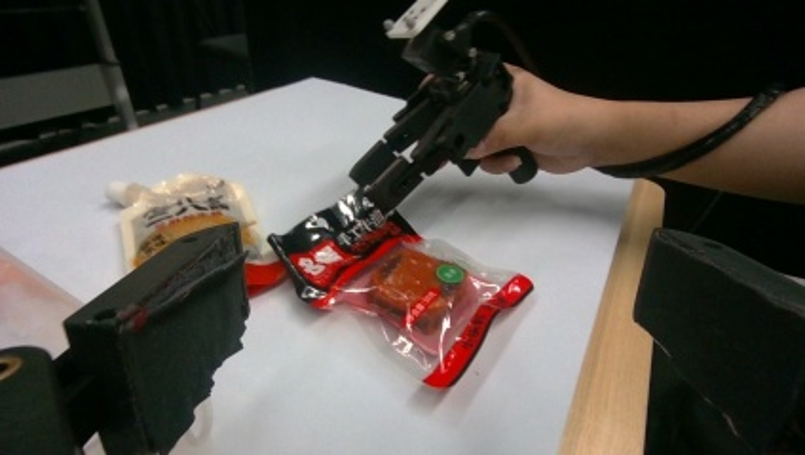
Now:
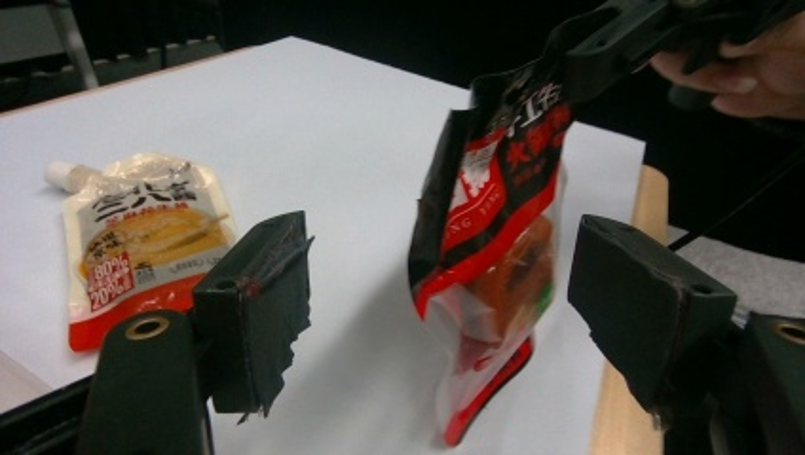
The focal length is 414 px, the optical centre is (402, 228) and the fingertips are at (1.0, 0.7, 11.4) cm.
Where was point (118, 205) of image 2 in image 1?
[165, 214]
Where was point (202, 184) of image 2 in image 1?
[234, 198]
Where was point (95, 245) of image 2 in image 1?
[146, 244]
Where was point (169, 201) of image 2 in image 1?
[207, 210]
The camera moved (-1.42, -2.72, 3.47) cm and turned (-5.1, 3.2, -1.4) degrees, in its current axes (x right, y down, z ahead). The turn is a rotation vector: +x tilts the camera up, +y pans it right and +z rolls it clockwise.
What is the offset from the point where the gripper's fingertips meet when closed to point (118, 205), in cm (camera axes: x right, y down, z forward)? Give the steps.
Same point in image 1: (165, 214)
Lens distortion: small
Corrected for the turn = (165, 214) rotated by (5.1, -3.2, 1.4) degrees = (132, 169)
Parallax in y = 169 - 205 = -36 px
Pixels from centre = 169 - 228 = -59 px
Depth = (focal length * move down - pixels from centre * move ahead) / parallax = (414 * (-2.72) - (-59) * 3.47) / (-36) = (-1126.08 - (-204.73)) / (-36) = -921.35 / (-36) = 25.6 cm
Right of the camera ~ -17.7 cm
Down from the camera ~ -1.4 cm
From the fingertips = (right, down, depth) - fingertips = (-17.7, -1.4, 25.6) - (1.0, 0.7, 11.4) = (-18.7, -2.1, 14.2) cm
If I closed now, would that point be between the fingertips? no
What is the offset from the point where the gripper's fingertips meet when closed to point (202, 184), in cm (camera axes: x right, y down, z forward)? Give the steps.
Same point in image 1: (234, 198)
Lens distortion: small
Corrected for the turn = (234, 198) rotated by (5.1, -3.2, 1.4) degrees = (206, 155)
Parallax in y = 155 - 184 = -29 px
Pixels from centre = 155 - 228 = -73 px
Depth = (focal length * move down - pixels from centre * move ahead) / parallax = (414 * (-2.72) - (-73) * 3.47) / (-29) = (-1126.08 - (-253.31)) / (-29) = -872.77 / (-29) = 30.1 cm
Right of the camera = (x - centre x) * depth / focal length = (202 - 402) * 30.1 / 414 = -14.5 cm
Down from the camera = (y - centre y) * depth / focal length = (184 - 228) * 30.1 / 414 = -3.2 cm
From the fingertips = (right, down, depth) - fingertips = (-14.5, -3.2, 30.1) - (1.0, 0.7, 11.4) = (-15.5, -3.9, 18.7) cm
If I closed now, would that point be between the fingertips? no
